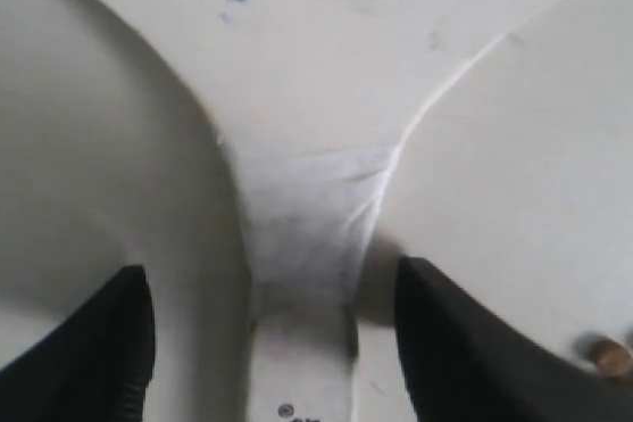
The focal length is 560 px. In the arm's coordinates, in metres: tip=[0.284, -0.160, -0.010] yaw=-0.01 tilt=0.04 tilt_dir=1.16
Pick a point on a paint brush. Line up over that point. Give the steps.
Paint brush: at (302, 66)
Going straight down, the gripper lands at: (275, 302)
Error right in the picture ≈ 0.004 m
Error up in the picture ≈ 0.052 m
Picture right, in the arm's axes = (cos(yaw), sin(yaw)) = (cos(-0.01), sin(-0.01)) = (1.000, -0.010)
Picture up, in the arm's axes = (-sin(yaw), cos(yaw)) = (0.010, 1.000)
Move = error right × picture right + error up × picture up = 0.004 × (1.000, -0.010) + 0.052 × (0.010, 1.000) = (0.005, 0.052) m
Goal = tip + move = (0.284, -0.160) + (0.005, 0.052) = (0.289, -0.108) m
Length of the move = √(0.005² + 0.052²) = 0.052 m
Already lined up (within 0.02 m)? 0.052 ≥ 0.02, so no
